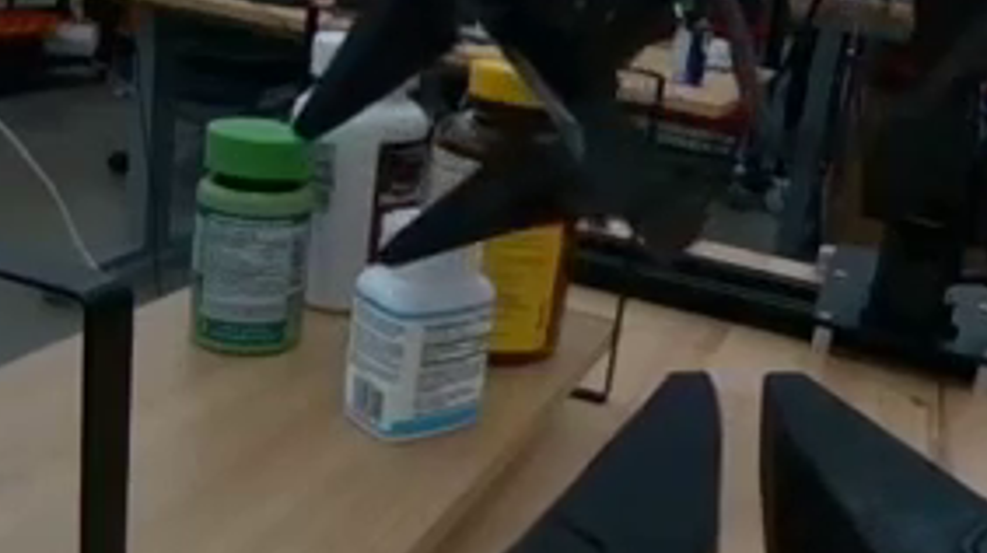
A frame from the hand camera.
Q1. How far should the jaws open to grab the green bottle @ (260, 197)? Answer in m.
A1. In reality, the green bottle @ (260, 197) is 0.044 m wide.

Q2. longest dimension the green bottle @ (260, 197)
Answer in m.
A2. Measured along its longest side, the green bottle @ (260, 197) is about 0.099 m.

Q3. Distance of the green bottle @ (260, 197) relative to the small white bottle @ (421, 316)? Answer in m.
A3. The small white bottle @ (421, 316) and the green bottle @ (260, 197) sit about 0.089 m from each other.

